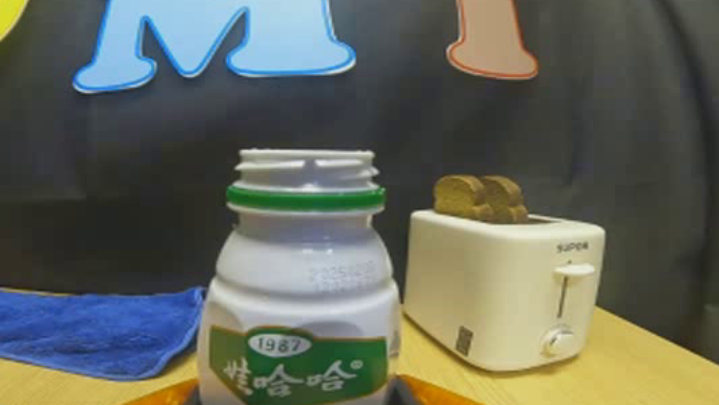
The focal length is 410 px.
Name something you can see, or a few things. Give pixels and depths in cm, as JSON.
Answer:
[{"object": "bottle", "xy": [298, 339], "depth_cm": 9.8}]

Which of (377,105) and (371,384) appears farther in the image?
(377,105)

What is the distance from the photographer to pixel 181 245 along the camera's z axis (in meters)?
0.51

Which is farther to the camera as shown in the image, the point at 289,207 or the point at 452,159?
the point at 452,159

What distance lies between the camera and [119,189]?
483mm

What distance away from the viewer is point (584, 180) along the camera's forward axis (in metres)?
0.58

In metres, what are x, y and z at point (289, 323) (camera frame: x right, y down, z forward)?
(-0.017, 0.034, 0.098)

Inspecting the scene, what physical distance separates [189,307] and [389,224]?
0.28 meters

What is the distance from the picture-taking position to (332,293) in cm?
10.2

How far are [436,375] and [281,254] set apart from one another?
0.29 metres

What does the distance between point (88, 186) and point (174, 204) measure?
0.13m

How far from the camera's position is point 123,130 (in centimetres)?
47.0

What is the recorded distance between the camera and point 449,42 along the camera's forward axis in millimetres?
517

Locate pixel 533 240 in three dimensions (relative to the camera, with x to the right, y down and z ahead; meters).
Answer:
(0.149, 0.031, 0.318)

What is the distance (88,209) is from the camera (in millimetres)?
479

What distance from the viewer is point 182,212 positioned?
50.6 cm

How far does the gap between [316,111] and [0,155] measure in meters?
0.49

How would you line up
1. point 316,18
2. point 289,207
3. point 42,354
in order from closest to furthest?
point 289,207
point 42,354
point 316,18
